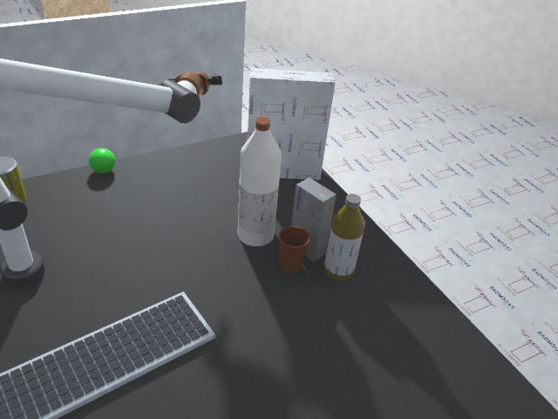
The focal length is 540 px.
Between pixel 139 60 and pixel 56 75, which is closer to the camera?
pixel 56 75

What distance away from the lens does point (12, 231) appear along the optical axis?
1034mm

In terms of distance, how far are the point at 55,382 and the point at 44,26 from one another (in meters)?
1.010

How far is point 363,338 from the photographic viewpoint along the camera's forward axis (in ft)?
3.536

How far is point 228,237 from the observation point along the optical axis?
127.4 cm

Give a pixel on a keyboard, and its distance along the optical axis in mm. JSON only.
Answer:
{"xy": [90, 365], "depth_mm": 962}

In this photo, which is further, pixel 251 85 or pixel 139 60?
pixel 139 60

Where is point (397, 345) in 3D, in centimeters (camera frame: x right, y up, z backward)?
(23.5, -26.9, -107.1)

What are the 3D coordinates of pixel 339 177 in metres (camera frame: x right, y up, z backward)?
(0.308, 0.162, -2.740)

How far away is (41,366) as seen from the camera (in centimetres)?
95.5

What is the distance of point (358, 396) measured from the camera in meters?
0.976

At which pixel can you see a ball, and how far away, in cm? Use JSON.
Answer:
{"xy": [102, 161], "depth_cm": 138.5}

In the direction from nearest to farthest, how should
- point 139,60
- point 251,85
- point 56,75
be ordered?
1. point 56,75
2. point 251,85
3. point 139,60

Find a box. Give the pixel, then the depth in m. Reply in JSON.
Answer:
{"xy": [314, 215], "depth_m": 1.157}

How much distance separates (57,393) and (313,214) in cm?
59.9

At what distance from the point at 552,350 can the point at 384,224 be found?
33.01 inches

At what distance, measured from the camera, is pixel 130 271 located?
116.8 centimetres

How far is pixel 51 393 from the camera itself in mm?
914

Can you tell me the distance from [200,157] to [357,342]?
720 mm

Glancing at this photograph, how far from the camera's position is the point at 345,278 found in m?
1.194
